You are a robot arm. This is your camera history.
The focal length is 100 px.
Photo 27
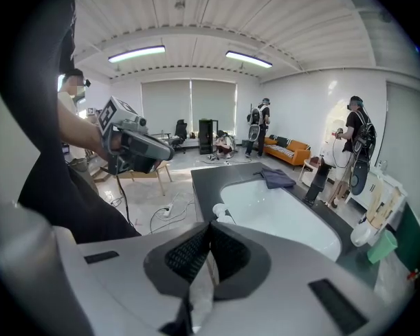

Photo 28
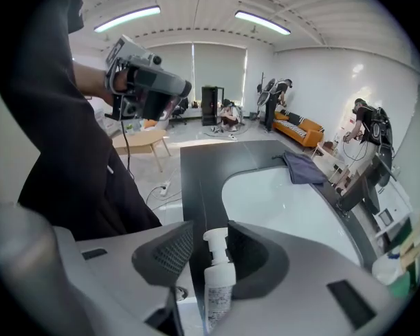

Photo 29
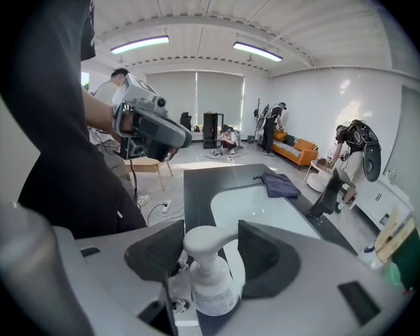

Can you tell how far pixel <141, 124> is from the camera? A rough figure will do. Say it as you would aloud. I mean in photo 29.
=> fourteen centimetres
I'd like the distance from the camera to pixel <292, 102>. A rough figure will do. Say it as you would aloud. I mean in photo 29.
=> two hundred thirty-four centimetres
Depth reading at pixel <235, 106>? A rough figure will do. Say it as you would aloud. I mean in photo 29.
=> three hundred thirty-five centimetres
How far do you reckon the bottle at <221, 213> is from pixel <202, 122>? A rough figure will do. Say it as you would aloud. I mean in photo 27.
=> two hundred ninety-three centimetres
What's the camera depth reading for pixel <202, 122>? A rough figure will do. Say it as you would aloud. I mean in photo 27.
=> two hundred eighty-two centimetres
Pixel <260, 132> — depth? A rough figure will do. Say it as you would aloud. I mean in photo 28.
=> two hundred fifty-one centimetres
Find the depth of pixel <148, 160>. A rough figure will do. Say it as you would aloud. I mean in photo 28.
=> one hundred fifty-four centimetres
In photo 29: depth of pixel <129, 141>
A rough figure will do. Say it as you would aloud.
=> sixteen centimetres
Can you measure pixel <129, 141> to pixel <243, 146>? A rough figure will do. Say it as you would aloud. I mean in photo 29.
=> three hundred fifty centimetres
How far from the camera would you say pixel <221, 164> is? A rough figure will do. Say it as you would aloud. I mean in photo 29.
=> two hundred twenty-three centimetres
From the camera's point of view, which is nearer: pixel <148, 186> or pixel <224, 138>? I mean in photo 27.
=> pixel <148, 186>
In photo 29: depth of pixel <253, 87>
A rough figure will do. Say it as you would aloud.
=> three hundred eight centimetres
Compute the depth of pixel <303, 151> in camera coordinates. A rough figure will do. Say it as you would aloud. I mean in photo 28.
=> one hundred eighty-five centimetres
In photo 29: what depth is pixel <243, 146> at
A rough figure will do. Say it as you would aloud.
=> three hundred thirty-five centimetres
